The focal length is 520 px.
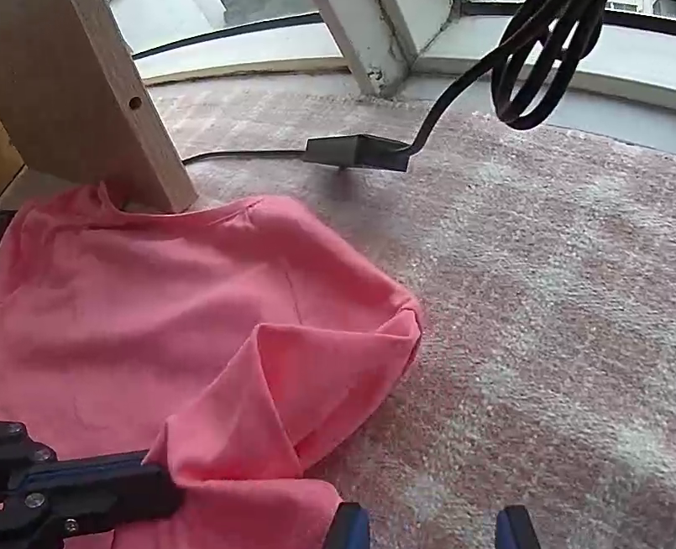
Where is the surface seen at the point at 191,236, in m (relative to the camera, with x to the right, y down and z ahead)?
(-0.073, -0.021, 0.250)

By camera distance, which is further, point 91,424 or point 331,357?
point 91,424

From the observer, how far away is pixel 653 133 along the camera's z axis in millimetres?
173

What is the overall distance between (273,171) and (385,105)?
0.221 ft

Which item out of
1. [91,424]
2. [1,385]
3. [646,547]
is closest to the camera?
[646,547]

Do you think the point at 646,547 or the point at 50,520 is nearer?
the point at 646,547

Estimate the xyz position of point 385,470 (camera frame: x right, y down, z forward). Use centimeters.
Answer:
(1.3, 5.7, 14.3)

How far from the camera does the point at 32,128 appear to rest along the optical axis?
1.496ft

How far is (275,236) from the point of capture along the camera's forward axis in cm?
21.1

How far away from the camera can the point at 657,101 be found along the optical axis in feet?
0.584

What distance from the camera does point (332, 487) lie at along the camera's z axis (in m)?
0.139

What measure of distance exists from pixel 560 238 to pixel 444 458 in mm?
84

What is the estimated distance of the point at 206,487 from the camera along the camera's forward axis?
0.490 feet

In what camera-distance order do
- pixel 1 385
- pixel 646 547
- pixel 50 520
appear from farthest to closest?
pixel 1 385
pixel 50 520
pixel 646 547

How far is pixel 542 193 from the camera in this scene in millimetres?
180

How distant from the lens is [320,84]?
311 millimetres

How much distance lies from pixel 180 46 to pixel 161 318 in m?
0.372

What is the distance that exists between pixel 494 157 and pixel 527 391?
10.6 centimetres

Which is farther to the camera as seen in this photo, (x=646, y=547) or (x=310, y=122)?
(x=310, y=122)

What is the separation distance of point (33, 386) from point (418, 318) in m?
0.230

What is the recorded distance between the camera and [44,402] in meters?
0.244

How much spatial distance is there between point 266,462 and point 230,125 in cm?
25.0

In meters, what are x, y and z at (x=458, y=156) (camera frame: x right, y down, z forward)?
(0.049, -0.051, 0.212)
